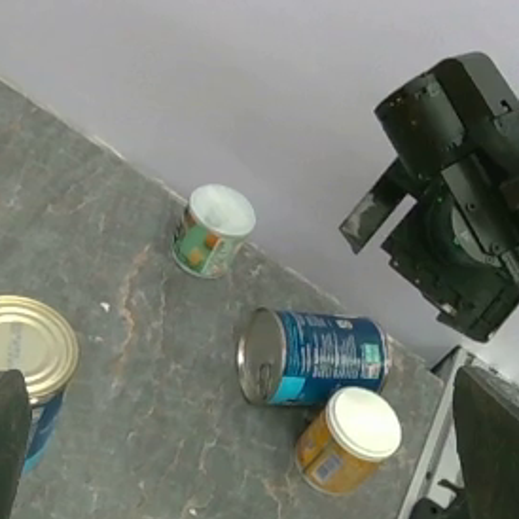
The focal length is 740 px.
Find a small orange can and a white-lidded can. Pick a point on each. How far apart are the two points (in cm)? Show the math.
Small orange can: pixel (353, 434), depth ~ 58.8 cm
White-lidded can: pixel (218, 216), depth ~ 71.1 cm
Gap in the image plane ~ 21.6 cm
Depth gap = 71.1 - 58.8 = 12.3 cm
Distance = sqrt(gap in the image plane**2 + depth gap**2) = sqrt(21.6**2 + 12.3**2) = 24.9 cm
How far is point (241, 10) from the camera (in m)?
0.724
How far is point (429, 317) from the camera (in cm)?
83.3
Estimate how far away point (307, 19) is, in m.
0.704
